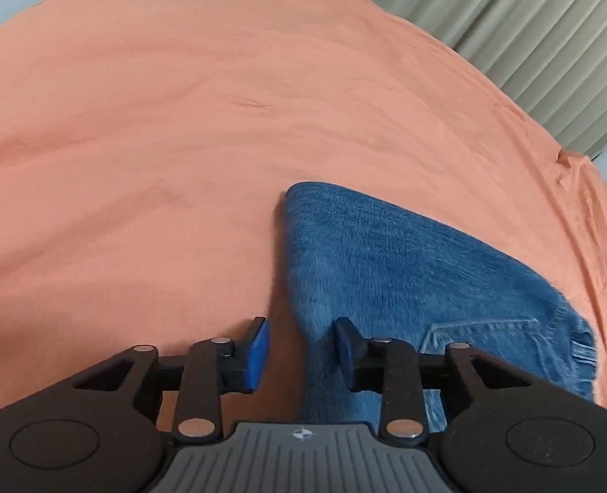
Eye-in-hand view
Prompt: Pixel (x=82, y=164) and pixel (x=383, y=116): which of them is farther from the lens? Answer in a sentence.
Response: Of the two, pixel (x=82, y=164) and pixel (x=383, y=116), the farther is pixel (x=383, y=116).

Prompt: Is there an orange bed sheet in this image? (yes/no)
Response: Yes

